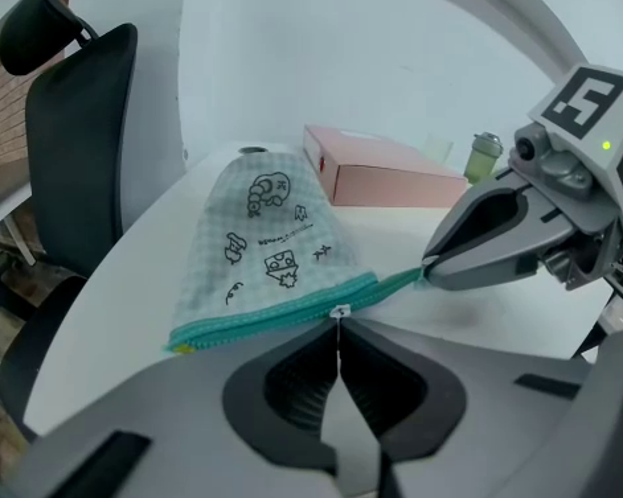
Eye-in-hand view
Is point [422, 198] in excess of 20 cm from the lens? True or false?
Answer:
true
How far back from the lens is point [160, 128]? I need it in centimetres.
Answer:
36.7 cm
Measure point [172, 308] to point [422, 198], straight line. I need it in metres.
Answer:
0.328 m
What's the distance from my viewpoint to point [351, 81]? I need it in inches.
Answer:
18.1 in
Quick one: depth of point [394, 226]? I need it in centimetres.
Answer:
23.7 cm
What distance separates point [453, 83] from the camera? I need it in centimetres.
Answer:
43.7 cm
